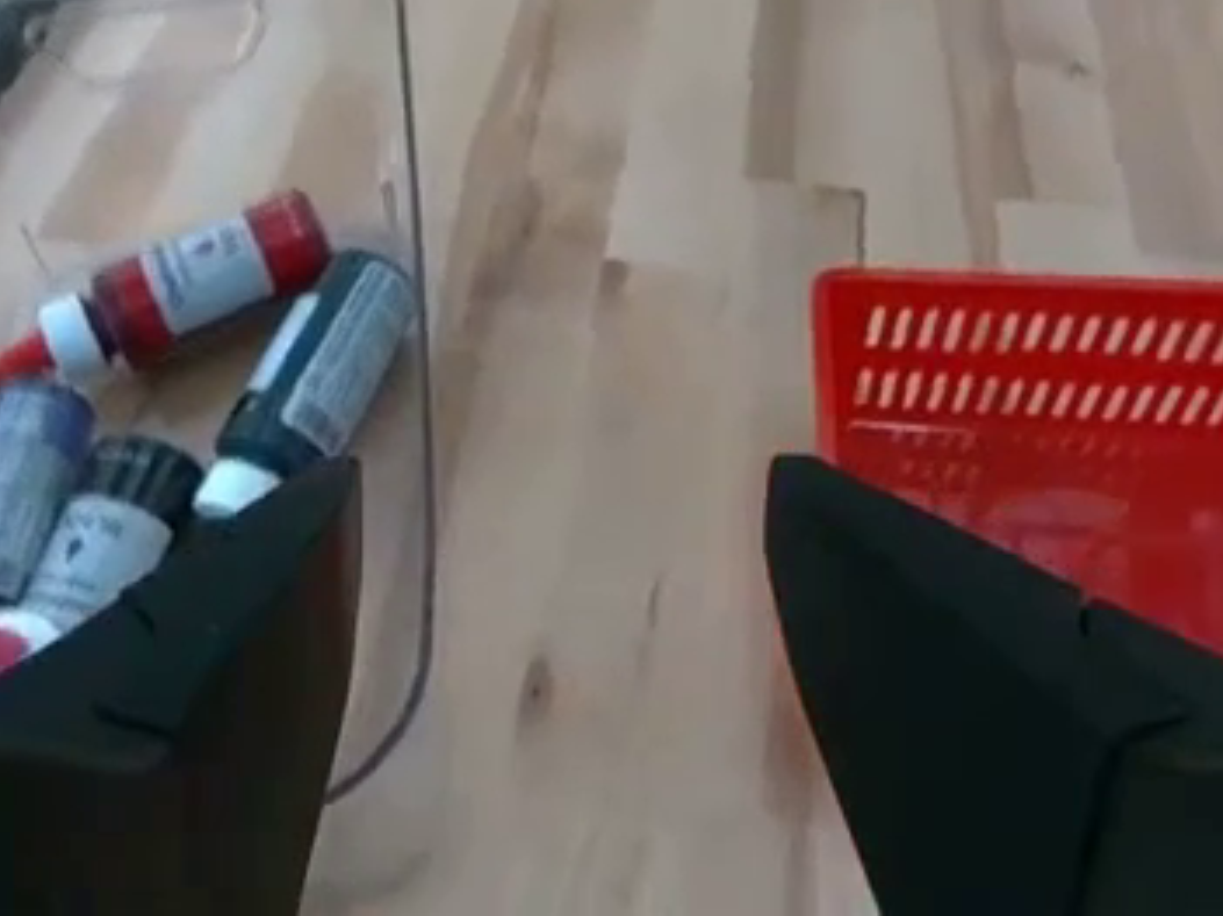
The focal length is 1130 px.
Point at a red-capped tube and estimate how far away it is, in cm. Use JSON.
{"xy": [238, 266], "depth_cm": 36.9}
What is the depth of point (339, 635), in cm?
9.1
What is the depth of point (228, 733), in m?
0.064
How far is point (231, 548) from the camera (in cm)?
8.3
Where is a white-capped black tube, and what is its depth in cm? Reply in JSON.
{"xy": [301, 409], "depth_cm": 32.2}
